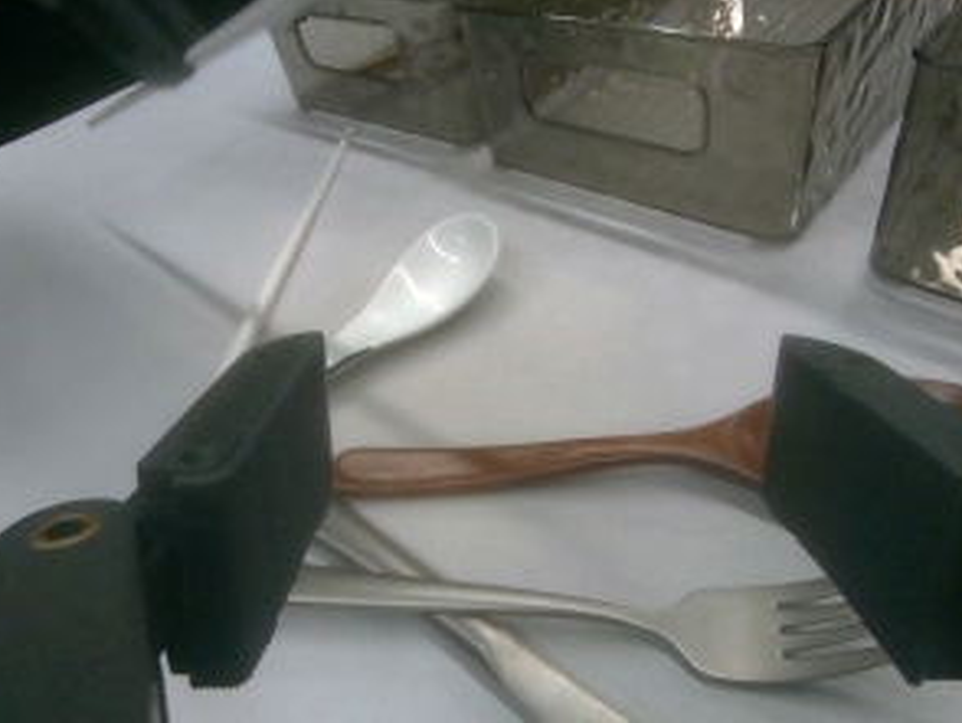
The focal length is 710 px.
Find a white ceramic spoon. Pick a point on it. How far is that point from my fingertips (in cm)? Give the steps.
Where the fingertips would meet: pixel (539, 372), depth ~ 11.2 cm
White ceramic spoon: pixel (440, 276), depth ~ 27.3 cm
Ahead = object depth - fingertip depth = 27.3 - 11.2 = 16.1 cm
Right of the fingertips ~ -2.5 cm
Down from the fingertips ~ -2.7 cm
Total distance = sqrt(ahead**2 + right**2 + down**2) = sqrt(16.1**2 + (-2.5)**2 + (-2.7)**2) = 16.5 cm
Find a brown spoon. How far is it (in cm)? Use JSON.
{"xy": [721, 446], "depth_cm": 19.4}
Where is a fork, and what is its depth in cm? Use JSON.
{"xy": [780, 633], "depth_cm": 16.2}
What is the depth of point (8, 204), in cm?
41.5
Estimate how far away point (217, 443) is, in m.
0.071
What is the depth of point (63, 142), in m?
0.467
